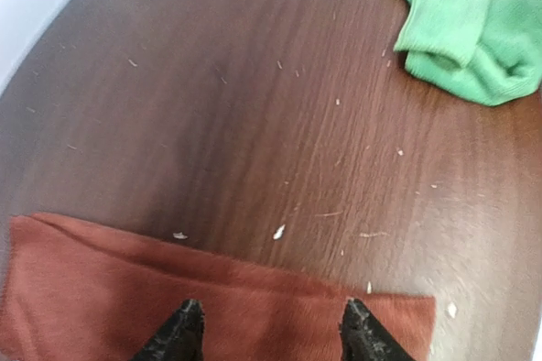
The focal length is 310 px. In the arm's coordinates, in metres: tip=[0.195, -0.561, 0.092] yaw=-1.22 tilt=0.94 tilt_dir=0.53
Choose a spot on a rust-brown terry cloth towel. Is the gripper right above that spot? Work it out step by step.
Rust-brown terry cloth towel: at (92, 289)
Where the gripper would land: (302, 312)
Error right in the picture ~ -0.158 m
Error up in the picture ~ 0.004 m
Picture right, in the arm's axes = (cos(yaw), sin(yaw)) = (cos(-1.22), sin(-1.22)) = (0.344, -0.939)
Picture up, in the arm's axes = (-sin(yaw), cos(yaw)) = (0.939, 0.344)
Move = error right * picture right + error up * picture up = -0.158 * (0.344, -0.939) + 0.004 * (0.939, 0.344) = (-0.051, 0.150) m
Target = tip + move = (0.195, -0.561) + (-0.051, 0.150) = (0.144, -0.411) m
Distance to move = sqrt((-0.051)**2 + 0.150**2) = 0.158 m
Lined up (within 0.02 m)? 0.158 >= 0.02, so no
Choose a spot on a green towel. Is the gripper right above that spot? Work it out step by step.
Green towel: at (476, 35)
Where the gripper would land: (302, 312)
Error right in the picture ~ 0.144 m
Error up in the picture ~ 0.166 m
Picture right, in the arm's axes = (cos(yaw), sin(yaw)) = (cos(-1.22), sin(-1.22)) = (0.344, -0.939)
Picture up, in the arm's axes = (-sin(yaw), cos(yaw)) = (0.939, 0.344)
Move = error right * picture right + error up * picture up = 0.144 * (0.344, -0.939) + 0.166 * (0.939, 0.344) = (0.205, -0.078) m
Target = tip + move = (0.195, -0.561) + (0.205, -0.078) = (0.400, -0.639) m
Distance to move = sqrt(0.205**2 + (-0.078)**2) = 0.219 m
Lined up (within 0.02 m)? 0.219 >= 0.02, so no
